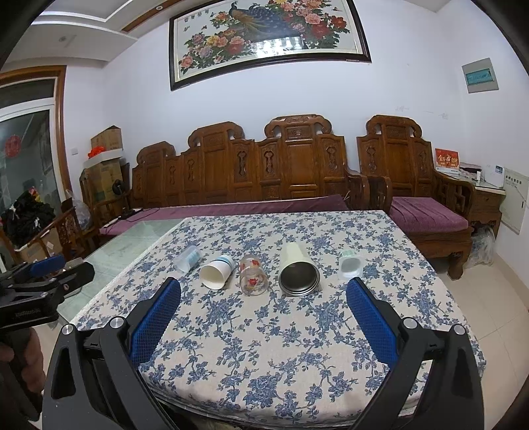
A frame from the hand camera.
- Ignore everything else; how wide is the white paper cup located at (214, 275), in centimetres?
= 6.1
